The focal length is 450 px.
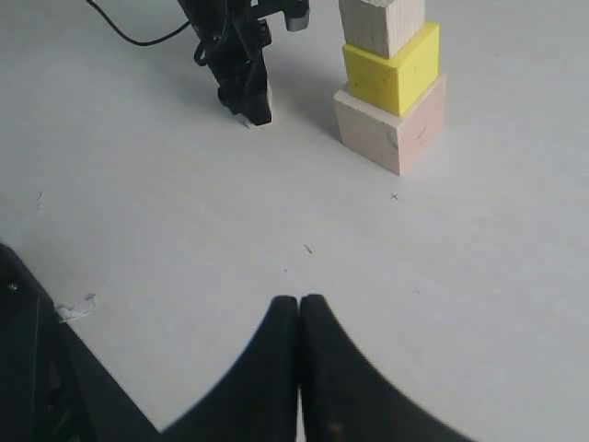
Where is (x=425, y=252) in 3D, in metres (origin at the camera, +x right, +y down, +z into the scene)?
(0.129, 0.048, 0.441)

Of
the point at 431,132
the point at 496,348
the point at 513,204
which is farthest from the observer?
the point at 431,132

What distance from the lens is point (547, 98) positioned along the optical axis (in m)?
0.498

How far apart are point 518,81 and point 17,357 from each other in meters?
0.604

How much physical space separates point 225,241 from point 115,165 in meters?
0.211

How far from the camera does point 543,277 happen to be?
1.322 feet

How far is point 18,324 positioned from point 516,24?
0.660 metres

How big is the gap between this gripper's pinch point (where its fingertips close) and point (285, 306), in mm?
15

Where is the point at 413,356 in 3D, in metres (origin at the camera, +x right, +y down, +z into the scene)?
(0.104, 0.133, 0.395)

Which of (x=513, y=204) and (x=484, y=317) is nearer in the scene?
(x=484, y=317)

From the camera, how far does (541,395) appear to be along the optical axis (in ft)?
1.175

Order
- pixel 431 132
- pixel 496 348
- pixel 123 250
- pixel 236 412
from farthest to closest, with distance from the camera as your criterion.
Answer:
pixel 123 250 → pixel 431 132 → pixel 496 348 → pixel 236 412

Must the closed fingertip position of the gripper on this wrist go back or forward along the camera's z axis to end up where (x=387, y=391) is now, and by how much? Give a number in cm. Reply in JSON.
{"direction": "back", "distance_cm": 4.6}

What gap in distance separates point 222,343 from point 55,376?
0.563 feet

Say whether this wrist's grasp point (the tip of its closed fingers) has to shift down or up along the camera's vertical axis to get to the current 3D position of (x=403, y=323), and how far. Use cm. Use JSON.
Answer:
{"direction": "down", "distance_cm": 7.5}

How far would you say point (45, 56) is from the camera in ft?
2.547

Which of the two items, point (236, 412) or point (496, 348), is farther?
point (496, 348)

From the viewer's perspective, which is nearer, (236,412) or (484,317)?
(236,412)

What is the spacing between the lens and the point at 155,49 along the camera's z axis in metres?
0.716

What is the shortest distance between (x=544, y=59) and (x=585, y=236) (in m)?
0.226

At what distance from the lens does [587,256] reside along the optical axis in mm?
403

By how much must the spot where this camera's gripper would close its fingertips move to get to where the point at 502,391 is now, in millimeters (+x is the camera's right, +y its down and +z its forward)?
(166, 117, 245)

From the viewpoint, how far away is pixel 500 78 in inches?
20.71

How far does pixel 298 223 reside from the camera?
0.493 m

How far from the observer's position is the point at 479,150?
19.06 inches

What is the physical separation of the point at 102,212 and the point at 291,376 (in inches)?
21.25

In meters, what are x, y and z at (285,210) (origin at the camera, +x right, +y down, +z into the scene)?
(-0.008, 0.008, 0.505)
